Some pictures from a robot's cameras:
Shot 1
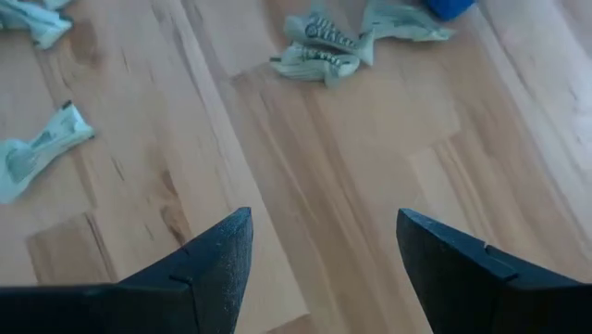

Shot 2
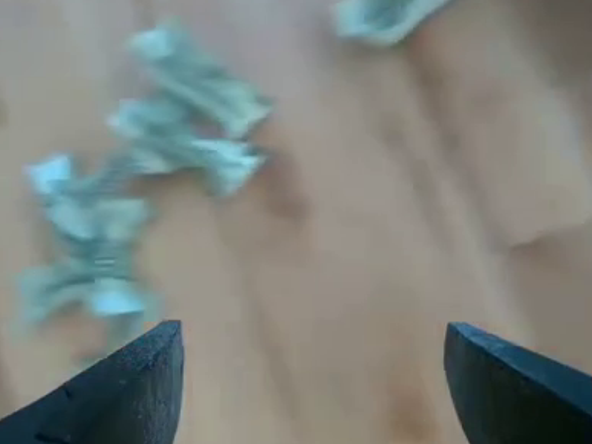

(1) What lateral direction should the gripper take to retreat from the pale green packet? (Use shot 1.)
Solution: left
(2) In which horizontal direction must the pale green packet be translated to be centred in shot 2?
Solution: right
